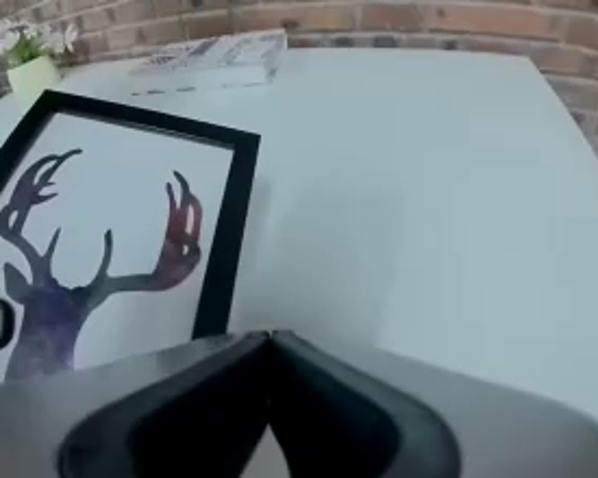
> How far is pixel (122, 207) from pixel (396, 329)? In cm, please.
The segment joining pixel (122, 207) and pixel (396, 329) has a length of 17.2 cm.
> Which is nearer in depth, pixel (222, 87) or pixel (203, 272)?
Checking pixel (222, 87) against pixel (203, 272), the one with less depth is pixel (203, 272).
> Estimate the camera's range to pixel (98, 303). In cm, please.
The estimated depth of pixel (98, 303) from the camera is 12.7 cm.
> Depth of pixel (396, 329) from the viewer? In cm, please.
The distance between the lens and pixel (396, 329) is 20.3 cm.
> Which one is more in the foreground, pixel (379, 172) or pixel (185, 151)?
Of pixel (379, 172) and pixel (185, 151), the lower depth value goes to pixel (185, 151).
